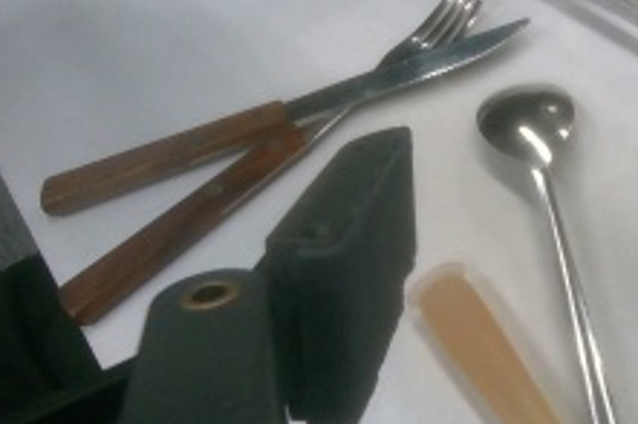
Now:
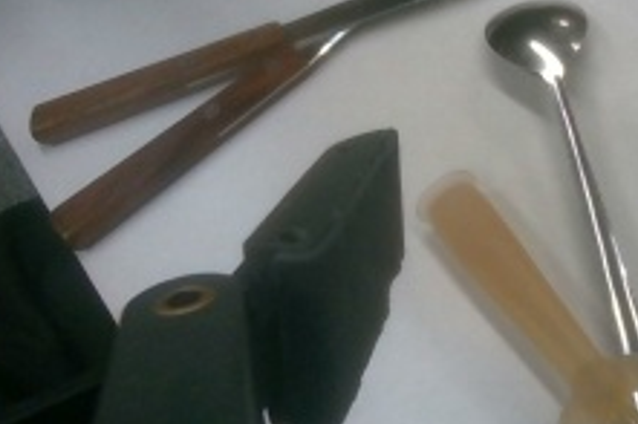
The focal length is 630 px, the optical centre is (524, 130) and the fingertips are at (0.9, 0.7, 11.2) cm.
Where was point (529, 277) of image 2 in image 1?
[511, 371]
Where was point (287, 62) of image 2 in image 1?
[288, 141]
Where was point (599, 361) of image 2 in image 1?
out of view
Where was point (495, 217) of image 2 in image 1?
[481, 308]
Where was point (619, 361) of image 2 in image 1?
out of view
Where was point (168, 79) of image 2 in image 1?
[174, 155]
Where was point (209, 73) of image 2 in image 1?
[213, 150]
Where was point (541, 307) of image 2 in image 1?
[521, 401]
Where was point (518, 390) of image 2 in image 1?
out of view
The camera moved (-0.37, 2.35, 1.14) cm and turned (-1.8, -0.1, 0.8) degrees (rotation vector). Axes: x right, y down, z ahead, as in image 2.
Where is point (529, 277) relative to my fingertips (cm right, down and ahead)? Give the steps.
Same point in image 1: (511, 371)
Lens distortion: small
With the camera's turn undone = (511, 371) rotated by (1.8, 0.1, -0.8) degrees = (515, 349)
Parallax in y = 349 - 277 = 72 px
Pixels from centre = 349 - 130 = 219 px
Depth = (focal length * move down - pixels from centre * move ahead) / parallax = (630 * 2.35 - 219 * 1.14) / 72 = (1480.5 - 249.66) / 72 = 1230.84 / 72 = 17.1 cm
Right of the camera = (x - centre x) * depth / focal length = (529 - 524) * 17.1 / 630 = 0.1 cm
Down from the camera = (y - centre y) * depth / focal length = (277 - 130) * 17.1 / 630 = 4.0 cm
Offset = (right, down, depth) - fingertips = (0.1, 4.0, 17.1) - (0.9, 0.7, 11.2) = (-0.8, 3.3, 5.9) cm
If I closed now, would that point be between the fingertips? no
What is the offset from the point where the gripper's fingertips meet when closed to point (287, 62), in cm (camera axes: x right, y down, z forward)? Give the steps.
Same point in image 1: (288, 141)
Lens distortion: small
With the camera's turn undone = (288, 141) rotated by (1.8, 0.1, -0.8) degrees = (289, 124)
Parallax in y = 124 - 62 = 62 px
Pixels from centre = 124 - 130 = -6 px
Depth = (focal length * move down - pixels from centre * move ahead) / parallax = (630 * 2.35 - (-6) * 1.14) / 62 = (1480.5 - (-6.84)) / 62 = 1487.34 / 62 = 24.0 cm
Right of the camera = (x - centre x) * depth / focal length = (287 - 524) * 24.0 / 630 = -9.0 cm
Down from the camera = (y - centre y) * depth / focal length = (62 - 130) * 24.0 / 630 = -2.6 cm
Offset = (right, down, depth) - fingertips = (-9.0, -2.6, 24.0) - (0.9, 0.7, 11.2) = (-9.9, -3.3, 12.8) cm
If I closed now, would that point be between the fingertips? no
